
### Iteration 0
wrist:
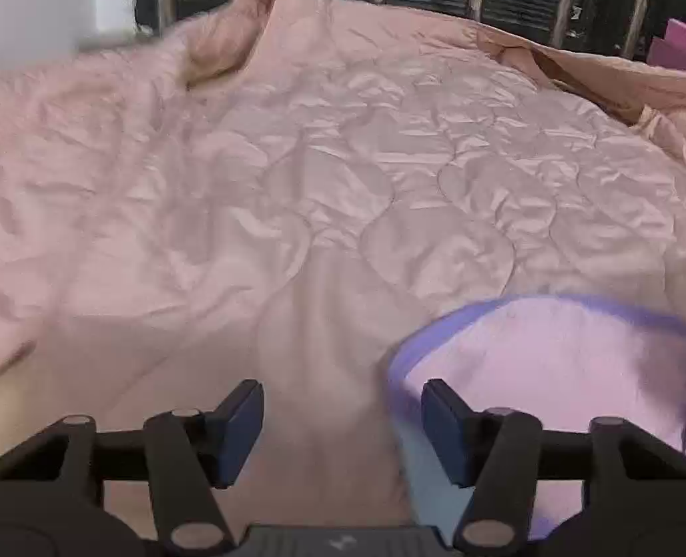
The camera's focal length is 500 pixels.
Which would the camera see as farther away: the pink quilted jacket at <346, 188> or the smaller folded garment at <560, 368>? The pink quilted jacket.
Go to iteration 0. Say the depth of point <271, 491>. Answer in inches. 6.3 inches.

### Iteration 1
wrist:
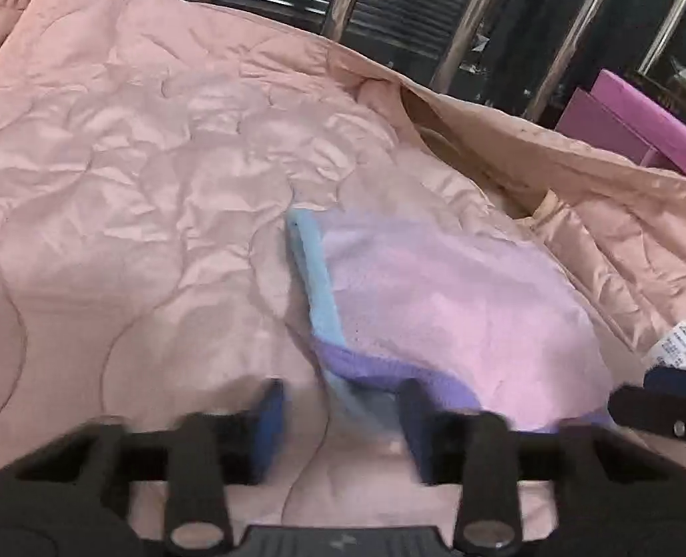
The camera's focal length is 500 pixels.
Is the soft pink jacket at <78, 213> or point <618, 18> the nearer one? The soft pink jacket at <78, 213>.
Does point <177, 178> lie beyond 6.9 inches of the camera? Yes.
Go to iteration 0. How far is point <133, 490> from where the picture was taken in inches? 5.8 inches.
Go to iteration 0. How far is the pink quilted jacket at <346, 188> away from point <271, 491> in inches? 7.5 inches.
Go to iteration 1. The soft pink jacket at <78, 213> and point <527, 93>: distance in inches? 20.8 inches.
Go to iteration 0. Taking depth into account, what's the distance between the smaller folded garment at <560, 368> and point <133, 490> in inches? 7.2 inches.
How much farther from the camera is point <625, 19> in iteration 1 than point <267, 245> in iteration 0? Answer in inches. 9.6 inches.
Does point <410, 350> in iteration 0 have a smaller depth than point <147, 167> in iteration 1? Yes.
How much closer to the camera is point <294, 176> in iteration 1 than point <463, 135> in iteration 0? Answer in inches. 3.4 inches.
